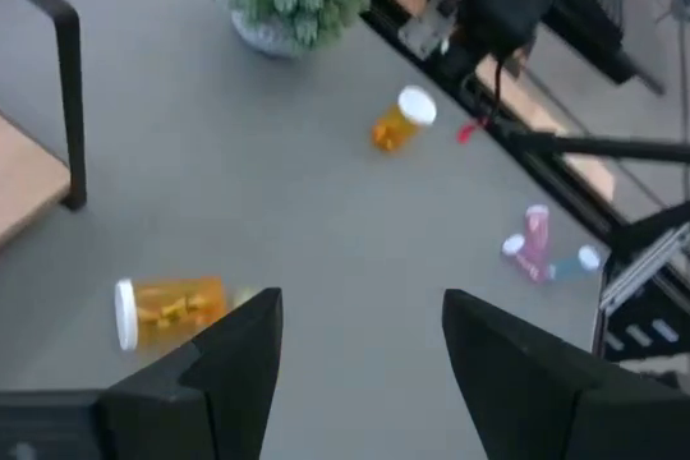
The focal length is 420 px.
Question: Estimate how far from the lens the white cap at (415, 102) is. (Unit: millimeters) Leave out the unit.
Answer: 438

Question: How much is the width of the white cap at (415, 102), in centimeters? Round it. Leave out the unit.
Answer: 5

